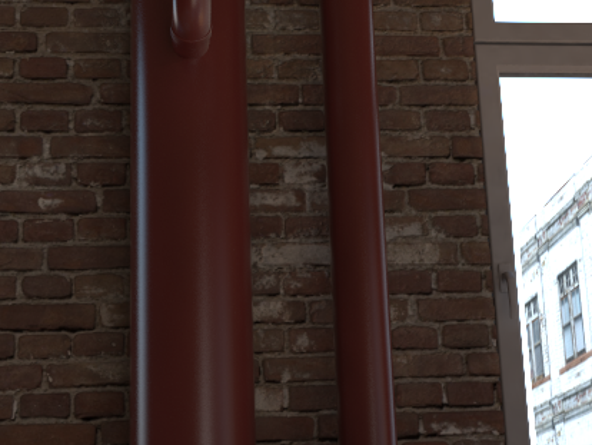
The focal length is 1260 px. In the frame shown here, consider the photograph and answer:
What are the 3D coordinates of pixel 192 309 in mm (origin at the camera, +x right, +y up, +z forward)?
(-206, -176, 2548)

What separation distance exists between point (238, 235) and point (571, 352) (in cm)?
91

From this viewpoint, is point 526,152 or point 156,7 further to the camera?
point 526,152

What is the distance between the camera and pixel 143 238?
8.63ft

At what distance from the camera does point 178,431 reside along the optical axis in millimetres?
2481

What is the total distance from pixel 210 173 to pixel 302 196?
15.0 inches

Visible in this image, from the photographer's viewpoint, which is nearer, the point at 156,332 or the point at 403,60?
the point at 156,332

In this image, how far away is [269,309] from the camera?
2.88 meters

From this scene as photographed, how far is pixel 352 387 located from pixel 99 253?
0.68 meters

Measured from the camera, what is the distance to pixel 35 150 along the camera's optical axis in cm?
294

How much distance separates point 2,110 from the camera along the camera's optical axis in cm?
296

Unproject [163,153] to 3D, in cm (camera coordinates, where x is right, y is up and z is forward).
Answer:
(-28, 14, 265)

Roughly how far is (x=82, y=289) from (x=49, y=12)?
69 centimetres

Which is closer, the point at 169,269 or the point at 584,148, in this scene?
the point at 169,269

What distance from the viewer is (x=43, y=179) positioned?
2922 millimetres

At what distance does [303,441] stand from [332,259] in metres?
0.42

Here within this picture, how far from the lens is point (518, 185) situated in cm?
313

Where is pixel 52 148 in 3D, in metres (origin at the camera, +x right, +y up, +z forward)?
(-0.56, 0.17, 2.94)

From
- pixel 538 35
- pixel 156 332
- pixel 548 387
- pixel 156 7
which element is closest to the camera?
pixel 156 332

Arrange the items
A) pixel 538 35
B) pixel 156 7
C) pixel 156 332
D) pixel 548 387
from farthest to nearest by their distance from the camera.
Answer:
pixel 538 35 → pixel 548 387 → pixel 156 7 → pixel 156 332

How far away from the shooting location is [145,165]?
2674 millimetres

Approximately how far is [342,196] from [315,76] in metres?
0.45

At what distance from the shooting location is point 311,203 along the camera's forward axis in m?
2.97
